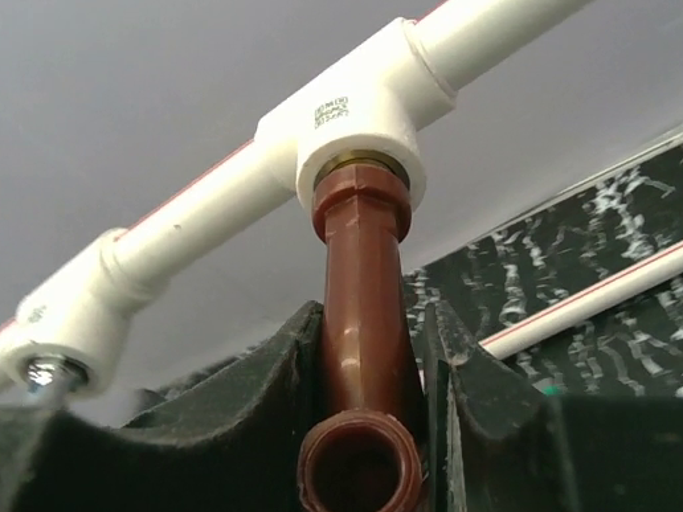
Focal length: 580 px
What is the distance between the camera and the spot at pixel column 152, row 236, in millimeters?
220
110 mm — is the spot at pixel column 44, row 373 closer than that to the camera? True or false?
False.
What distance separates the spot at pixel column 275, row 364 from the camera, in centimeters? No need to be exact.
10
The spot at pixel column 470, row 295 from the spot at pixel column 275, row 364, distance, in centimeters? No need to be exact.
58
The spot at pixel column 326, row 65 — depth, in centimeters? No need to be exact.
60
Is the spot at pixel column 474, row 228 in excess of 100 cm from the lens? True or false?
False.
